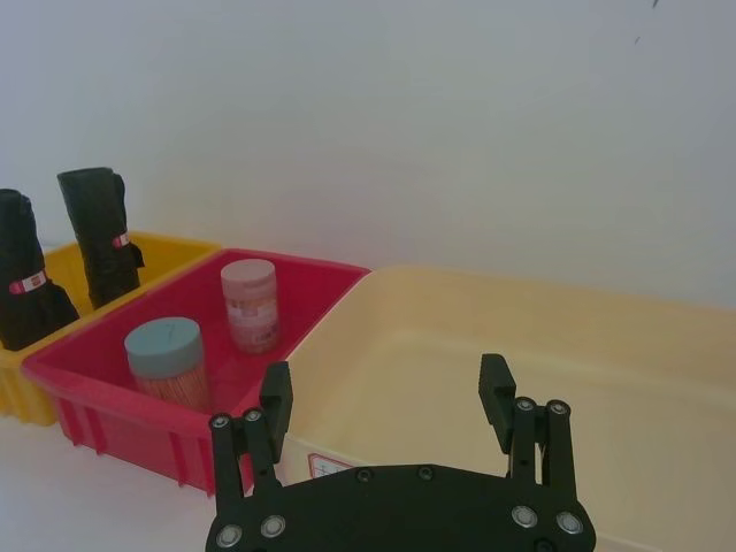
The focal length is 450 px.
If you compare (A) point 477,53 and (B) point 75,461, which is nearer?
(B) point 75,461

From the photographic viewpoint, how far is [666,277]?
42.7cm

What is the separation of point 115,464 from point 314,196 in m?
0.325

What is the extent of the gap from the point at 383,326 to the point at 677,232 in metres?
0.284

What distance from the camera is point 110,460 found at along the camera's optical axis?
0.320 m

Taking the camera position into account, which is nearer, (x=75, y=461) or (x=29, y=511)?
(x=29, y=511)

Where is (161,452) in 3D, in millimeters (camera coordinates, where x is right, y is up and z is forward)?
(-136, -115, 293)

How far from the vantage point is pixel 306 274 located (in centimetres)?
46.7

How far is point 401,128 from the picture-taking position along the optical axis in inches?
17.94

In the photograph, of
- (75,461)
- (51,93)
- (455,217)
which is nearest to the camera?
(75,461)

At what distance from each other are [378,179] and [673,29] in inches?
10.96

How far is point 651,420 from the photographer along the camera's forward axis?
35.2 centimetres

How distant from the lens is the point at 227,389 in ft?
1.276

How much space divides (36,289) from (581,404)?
0.449 m

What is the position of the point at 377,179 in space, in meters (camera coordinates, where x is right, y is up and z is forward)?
(0.008, 0.104, 0.488)

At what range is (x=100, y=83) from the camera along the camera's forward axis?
1.825 ft

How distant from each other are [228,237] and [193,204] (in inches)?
2.44

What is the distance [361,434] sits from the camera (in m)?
0.349

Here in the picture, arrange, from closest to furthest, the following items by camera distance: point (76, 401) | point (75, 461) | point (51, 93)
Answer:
point (76, 401)
point (75, 461)
point (51, 93)

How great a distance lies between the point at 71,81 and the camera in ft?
1.865

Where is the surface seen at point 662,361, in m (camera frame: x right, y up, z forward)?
(0.253, -0.074, 0.387)

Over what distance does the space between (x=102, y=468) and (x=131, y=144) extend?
1.382 ft

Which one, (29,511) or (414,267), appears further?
(414,267)
